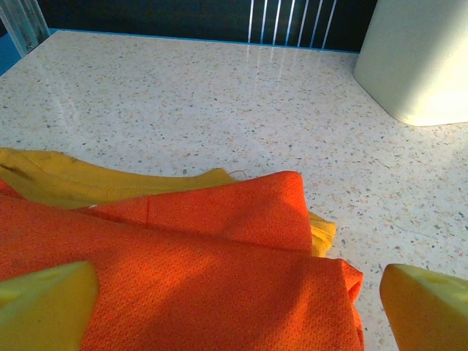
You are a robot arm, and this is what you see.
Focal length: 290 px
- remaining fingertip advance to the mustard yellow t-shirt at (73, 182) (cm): 11
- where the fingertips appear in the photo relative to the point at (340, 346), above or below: above
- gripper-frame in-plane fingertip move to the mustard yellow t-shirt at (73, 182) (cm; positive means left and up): +12, -2
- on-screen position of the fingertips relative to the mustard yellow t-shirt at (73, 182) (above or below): below
